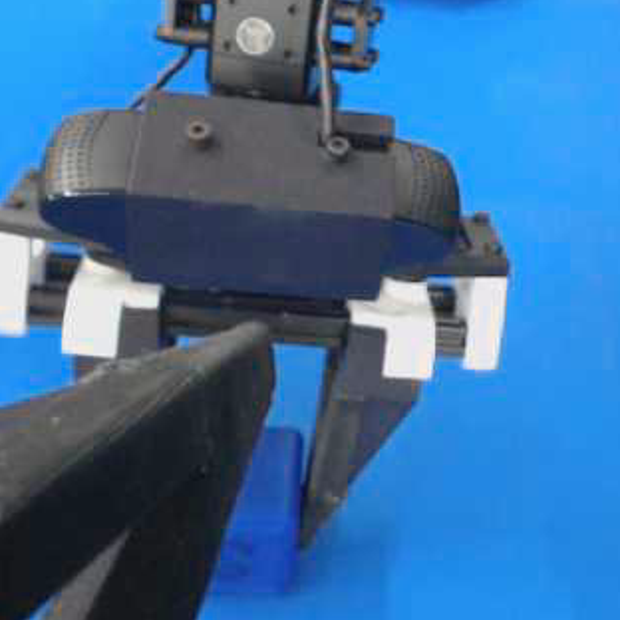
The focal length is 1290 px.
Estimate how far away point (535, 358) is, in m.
0.51
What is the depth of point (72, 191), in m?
0.28
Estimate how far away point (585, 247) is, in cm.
56.6
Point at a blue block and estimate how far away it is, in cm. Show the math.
Pixel: (261, 541)
Edge pixels: (249, 592), (292, 431)
Size in the image = sqrt((292 - 249)**2 + (592 - 431)**2) = 167 px
True size ~ 5.1 cm
Distance = focal length * true size / size in the image = 1290 * 5.1 / 167 = 39.4 cm
